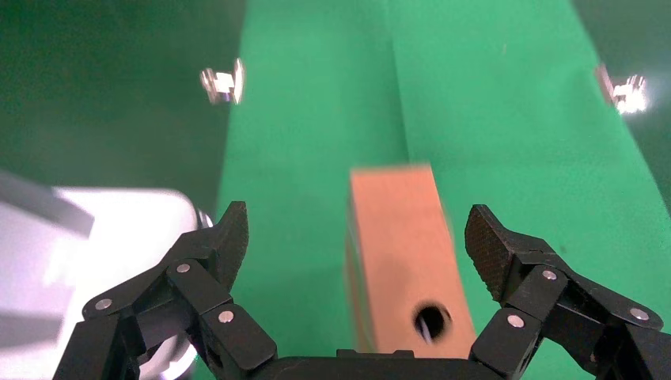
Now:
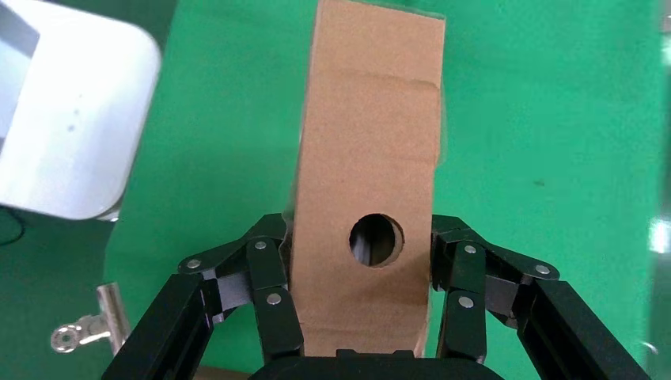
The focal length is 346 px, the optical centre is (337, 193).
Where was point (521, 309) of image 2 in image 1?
on the gripper
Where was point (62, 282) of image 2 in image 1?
out of view
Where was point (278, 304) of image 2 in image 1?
on the gripper
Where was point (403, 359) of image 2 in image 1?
on the gripper
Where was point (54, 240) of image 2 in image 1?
out of view
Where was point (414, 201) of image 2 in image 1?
moved
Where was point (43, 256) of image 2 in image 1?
out of view
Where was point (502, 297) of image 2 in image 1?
on the gripper
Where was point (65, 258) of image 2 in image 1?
out of view
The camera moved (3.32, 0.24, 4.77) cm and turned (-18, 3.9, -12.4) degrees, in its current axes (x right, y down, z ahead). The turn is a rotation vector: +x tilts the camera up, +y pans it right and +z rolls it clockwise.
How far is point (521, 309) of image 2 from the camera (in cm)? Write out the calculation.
In image 1: it moves with the camera, so can't triangulate
Depth by eye ≈ 11.1 cm
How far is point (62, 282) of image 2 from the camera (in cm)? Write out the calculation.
In image 1: out of view, so can't triangulate
Depth by eye ≈ 35.7 cm
